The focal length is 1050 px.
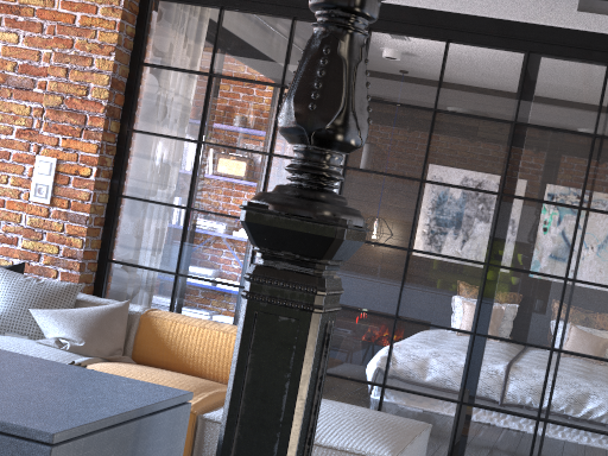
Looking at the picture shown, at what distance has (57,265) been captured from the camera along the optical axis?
596 cm

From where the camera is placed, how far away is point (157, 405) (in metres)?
2.11

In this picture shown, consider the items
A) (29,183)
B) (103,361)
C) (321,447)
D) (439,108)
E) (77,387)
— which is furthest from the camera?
(29,183)

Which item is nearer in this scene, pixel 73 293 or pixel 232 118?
pixel 73 293

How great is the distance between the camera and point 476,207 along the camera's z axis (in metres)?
5.54

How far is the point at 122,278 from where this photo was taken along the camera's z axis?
607 centimetres

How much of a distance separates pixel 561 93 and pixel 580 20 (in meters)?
0.37

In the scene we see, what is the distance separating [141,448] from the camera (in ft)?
6.80

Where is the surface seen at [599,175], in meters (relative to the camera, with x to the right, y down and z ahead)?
(1.52, -0.27, 5.38)

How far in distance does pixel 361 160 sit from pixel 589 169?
1206 millimetres

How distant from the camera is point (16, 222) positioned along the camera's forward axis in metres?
6.04

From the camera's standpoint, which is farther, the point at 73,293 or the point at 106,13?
the point at 106,13

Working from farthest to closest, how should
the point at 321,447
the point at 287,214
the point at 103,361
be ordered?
the point at 103,361 → the point at 321,447 → the point at 287,214

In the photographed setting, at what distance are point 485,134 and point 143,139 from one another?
6.32ft

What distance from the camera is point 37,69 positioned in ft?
19.8

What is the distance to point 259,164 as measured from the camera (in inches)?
231

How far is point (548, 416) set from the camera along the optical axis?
540cm

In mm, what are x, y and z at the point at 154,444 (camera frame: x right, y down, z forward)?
(-303, 441, 2135)

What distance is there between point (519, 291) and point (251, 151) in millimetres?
1657

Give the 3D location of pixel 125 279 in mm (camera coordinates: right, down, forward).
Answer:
(-1015, 298, 6069)

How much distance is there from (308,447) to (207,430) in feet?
8.41

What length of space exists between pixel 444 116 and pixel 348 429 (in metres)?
1.89

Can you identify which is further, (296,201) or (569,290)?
(569,290)
